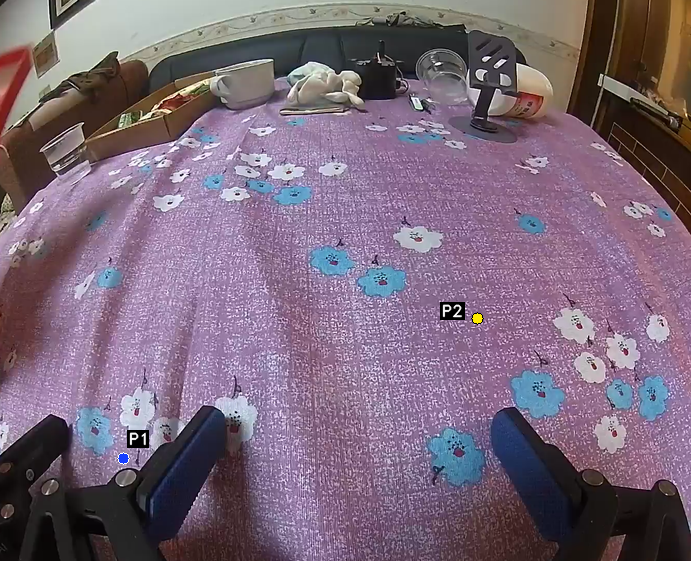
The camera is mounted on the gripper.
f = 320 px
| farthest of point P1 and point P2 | point P2 |
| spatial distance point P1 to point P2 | 17.0 centimeters |
